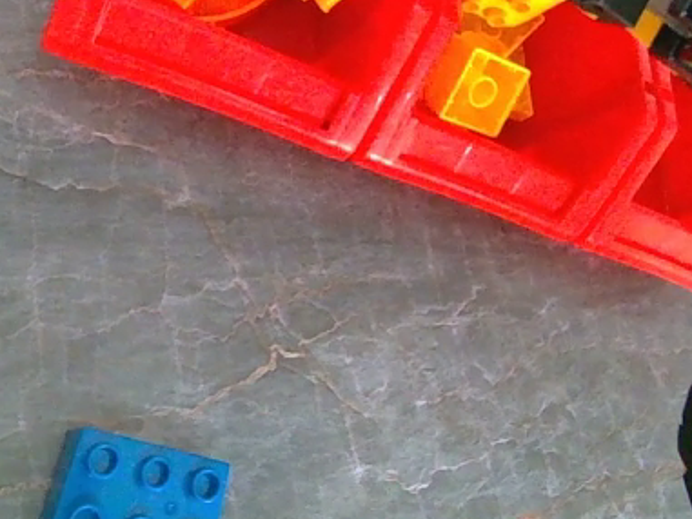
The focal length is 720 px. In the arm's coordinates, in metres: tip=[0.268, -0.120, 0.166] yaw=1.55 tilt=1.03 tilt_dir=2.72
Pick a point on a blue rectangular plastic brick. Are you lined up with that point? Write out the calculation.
Blue rectangular plastic brick: pixel (138, 501)
Where the gripper would land if lowered vertically: (68, 463)
Offset right in the picture ≈ 0.021 m
Offset up in the picture ≈ -0.010 m
Picture right, in the arm's axes = (cos(yaw), sin(yaw)) = (cos(1.55), sin(1.55)) = (0.021, 1.000)
Picture up, in the arm's axes = (-sin(yaw), cos(yaw)) = (-1.000, 0.021)
Move = offset right × picture right + offset up × picture up = 0.021 × (0.021, 1.000) + (-0.010) × (-1.000, 0.021) = (0.010, 0.021) m
Target = tip + move = (0.268, -0.120) + (0.010, 0.021) = (0.278, -0.099) m
Length of the move = √(0.010² + 0.021²) = 0.023 m
Lined up (within 0.02 m)? 0.023 ≥ 0.02, so no
